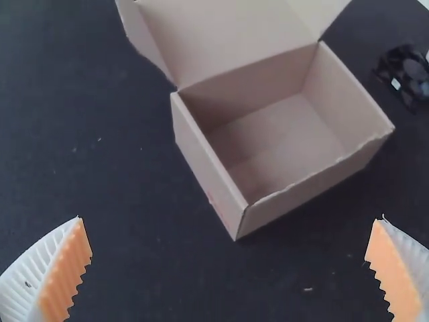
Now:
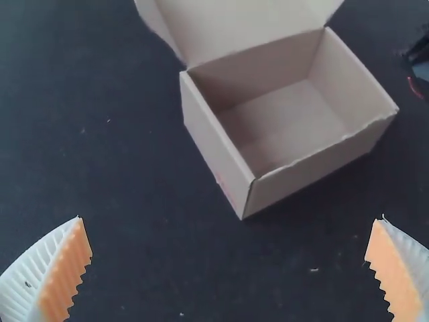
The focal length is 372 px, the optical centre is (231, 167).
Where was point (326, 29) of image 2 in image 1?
[321, 43]
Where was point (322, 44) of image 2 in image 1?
[316, 59]
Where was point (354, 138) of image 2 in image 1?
[348, 159]
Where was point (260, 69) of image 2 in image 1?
[252, 86]
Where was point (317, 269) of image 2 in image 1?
[311, 288]
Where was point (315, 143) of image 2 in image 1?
[308, 160]
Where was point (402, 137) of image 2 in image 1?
[397, 152]
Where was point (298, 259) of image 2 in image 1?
[292, 279]
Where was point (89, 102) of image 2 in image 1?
[79, 120]
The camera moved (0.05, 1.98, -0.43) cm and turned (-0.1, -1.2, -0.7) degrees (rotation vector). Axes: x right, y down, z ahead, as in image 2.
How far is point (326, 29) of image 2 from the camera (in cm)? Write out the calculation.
Same point in image 1: (321, 43)
Lens distortion: too large to triangulate
Depth by eye ≈ 37.2 cm
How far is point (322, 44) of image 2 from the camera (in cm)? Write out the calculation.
Same point in image 1: (316, 59)
Lens distortion: too large to triangulate
Depth by eye ≈ 38.8 cm
